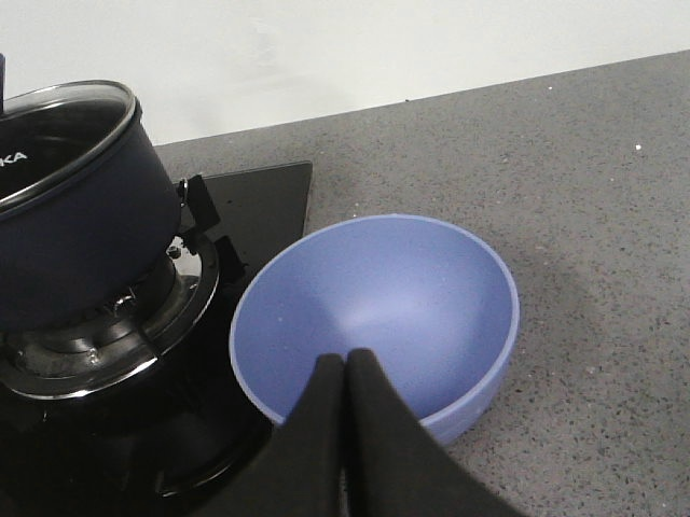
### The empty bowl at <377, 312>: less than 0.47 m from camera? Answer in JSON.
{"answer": true}

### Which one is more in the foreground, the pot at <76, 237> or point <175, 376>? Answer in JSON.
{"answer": "pot at <76, 237>"}

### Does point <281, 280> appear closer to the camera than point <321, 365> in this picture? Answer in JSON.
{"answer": false}

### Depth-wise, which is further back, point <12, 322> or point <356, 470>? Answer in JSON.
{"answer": "point <12, 322>"}

